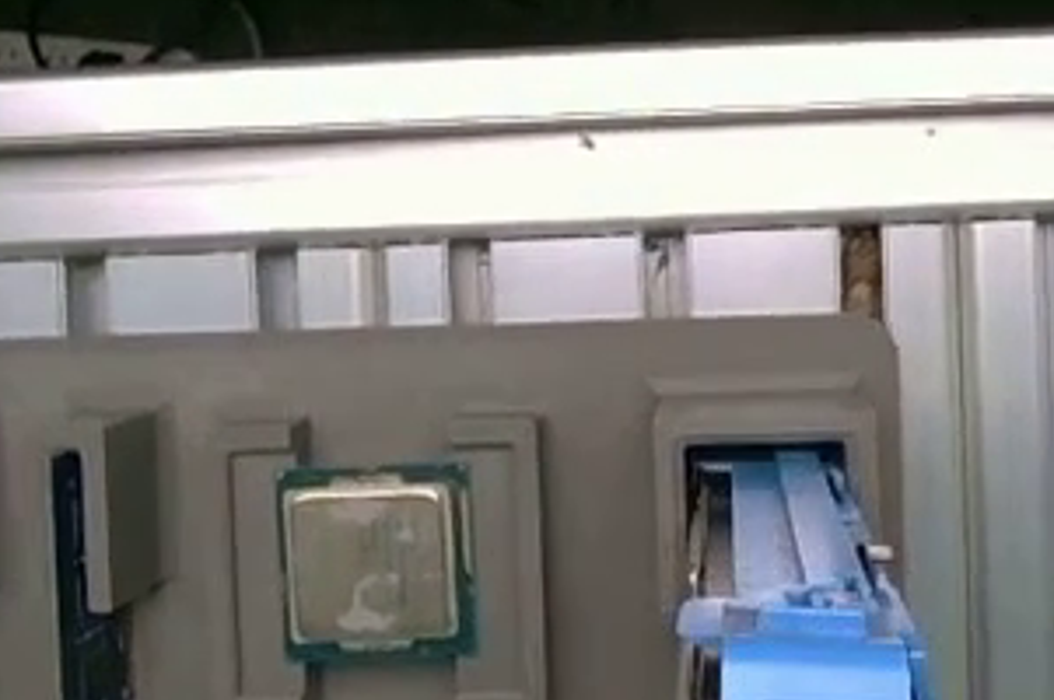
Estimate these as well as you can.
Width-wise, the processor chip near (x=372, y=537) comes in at 4 centimeters.
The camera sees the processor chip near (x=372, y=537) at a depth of 27 centimeters.
